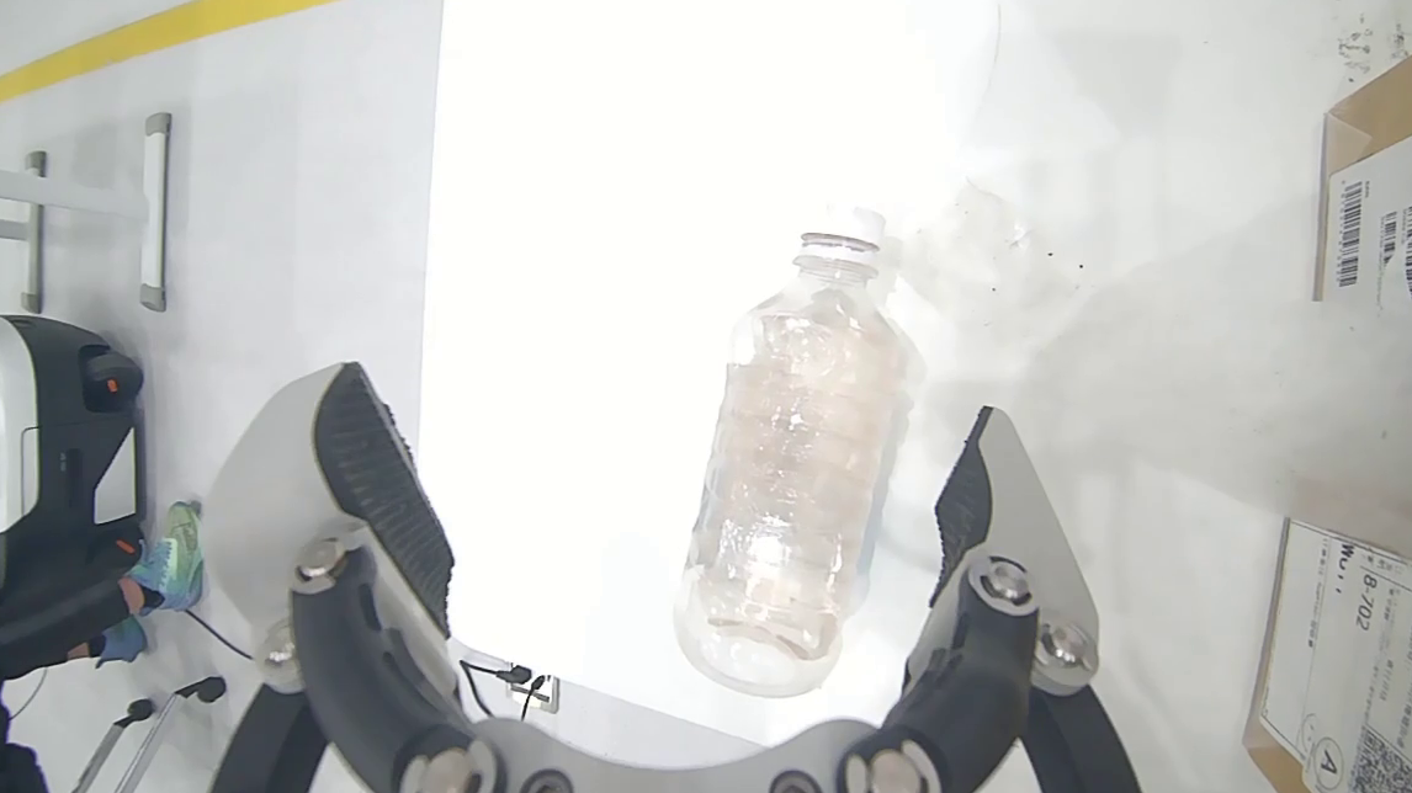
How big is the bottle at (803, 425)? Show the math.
Actual span: about 18.1 cm
Endpoints: (748, 692), (849, 210)
Apparent span = sqrt((849 - 748)^2 + (692 - 210)^2) = 492 px
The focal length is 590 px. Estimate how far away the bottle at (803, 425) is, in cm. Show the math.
Depth = focal length * actual span / apparent span = 590 * 18.1 / 492 = 21.7 cm
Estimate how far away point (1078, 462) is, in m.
0.224
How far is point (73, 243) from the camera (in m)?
1.524
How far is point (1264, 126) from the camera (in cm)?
19.6
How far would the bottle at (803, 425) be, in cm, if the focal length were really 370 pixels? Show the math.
Depth = focal length * actual span / apparent span = 370 * 18.1 / 492 = 13.6 cm
